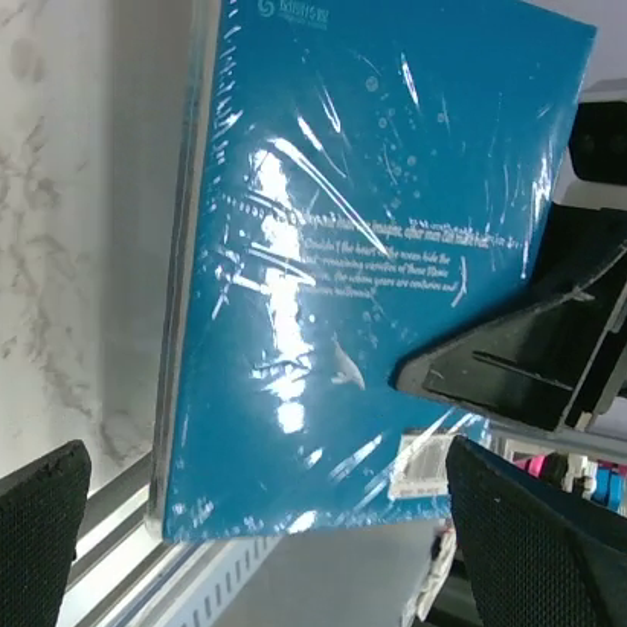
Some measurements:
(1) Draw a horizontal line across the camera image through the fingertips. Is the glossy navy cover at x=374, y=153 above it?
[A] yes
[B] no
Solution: A
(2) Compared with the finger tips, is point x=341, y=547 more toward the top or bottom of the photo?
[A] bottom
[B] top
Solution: A
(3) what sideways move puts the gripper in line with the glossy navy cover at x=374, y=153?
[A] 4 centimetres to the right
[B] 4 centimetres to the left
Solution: A
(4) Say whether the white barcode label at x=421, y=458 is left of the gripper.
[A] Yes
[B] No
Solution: B
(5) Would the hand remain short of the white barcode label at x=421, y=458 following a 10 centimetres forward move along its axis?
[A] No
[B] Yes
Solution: A
